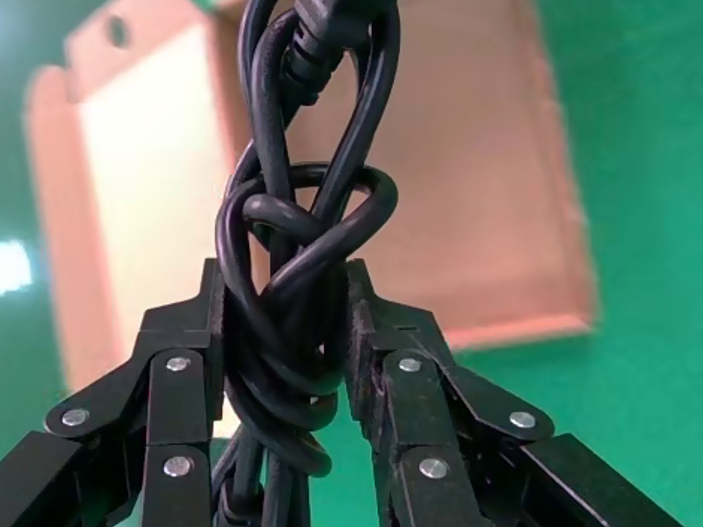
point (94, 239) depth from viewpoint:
50.5 centimeters
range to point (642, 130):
39.2 centimeters
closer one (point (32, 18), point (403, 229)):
point (403, 229)
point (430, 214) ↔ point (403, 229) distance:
1.9 centimeters
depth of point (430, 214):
42.5 centimeters
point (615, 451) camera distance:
39.9 centimeters
